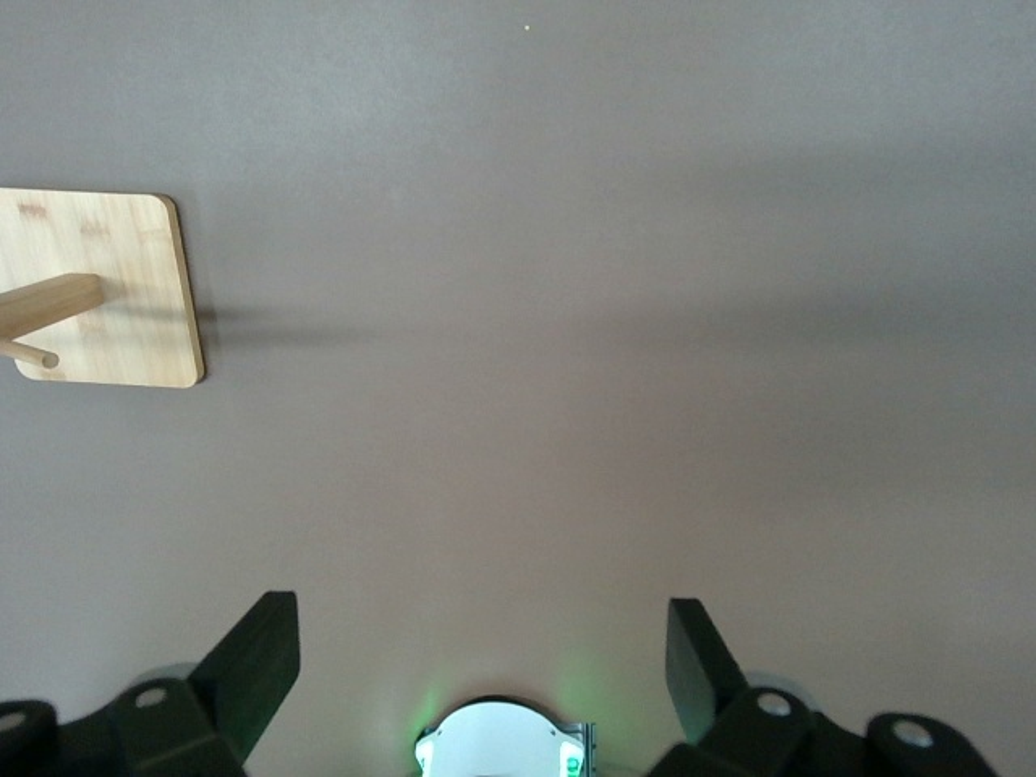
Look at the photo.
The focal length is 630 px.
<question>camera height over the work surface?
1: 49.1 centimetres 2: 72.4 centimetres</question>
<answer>1</answer>
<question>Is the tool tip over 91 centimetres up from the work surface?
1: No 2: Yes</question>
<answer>1</answer>
